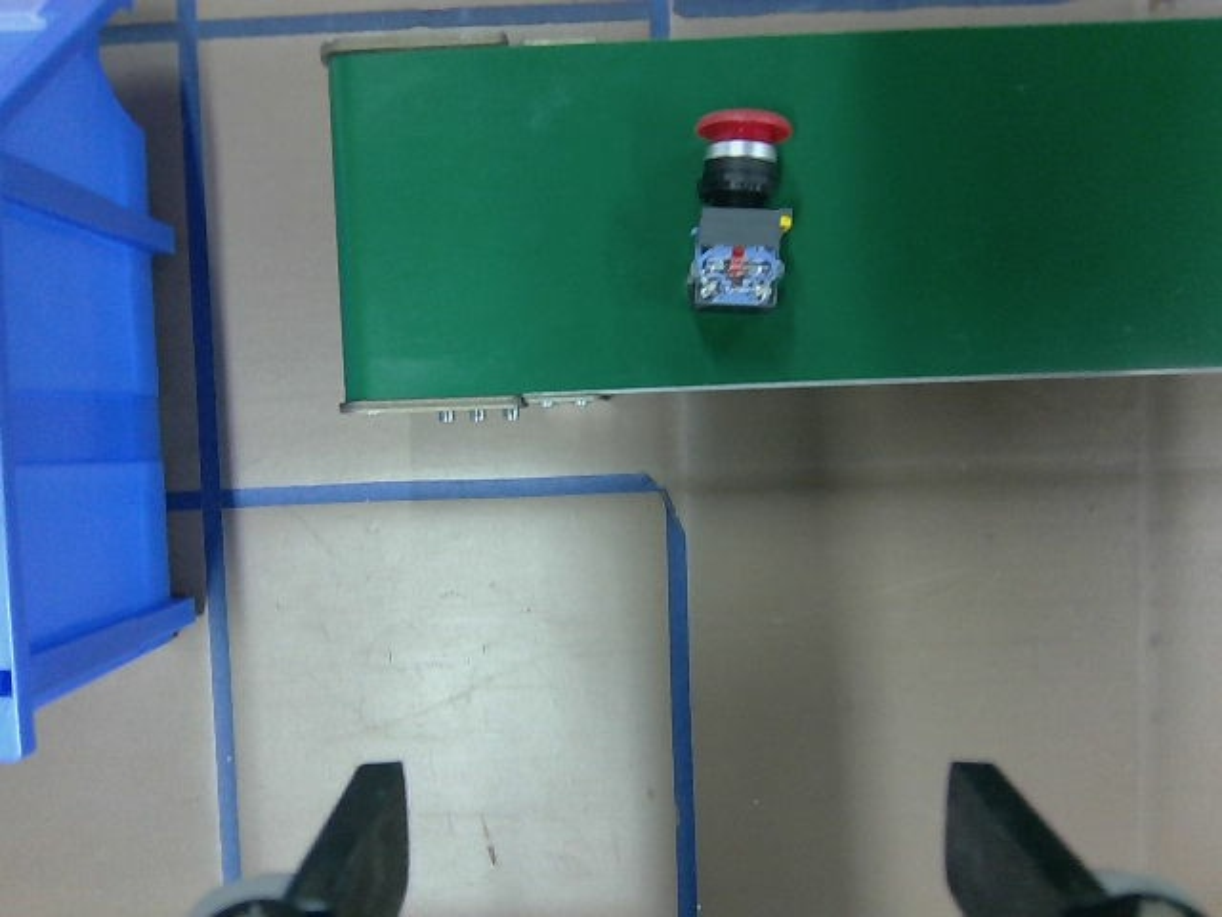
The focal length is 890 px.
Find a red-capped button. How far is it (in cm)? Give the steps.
Pixel: (760, 125)
Endpoints: (698, 124), (791, 127)
Size in the image = √((791 − 698)² + (127 − 124)²) = 93 px
Actual size ≈ 4.0 cm
Distance from the camera = focal length × actual size ÷ size in the image = 890 × 4.0 ÷ 93 = 38.3 cm
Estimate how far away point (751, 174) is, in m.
0.38
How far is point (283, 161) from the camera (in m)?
0.45
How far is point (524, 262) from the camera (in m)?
0.38
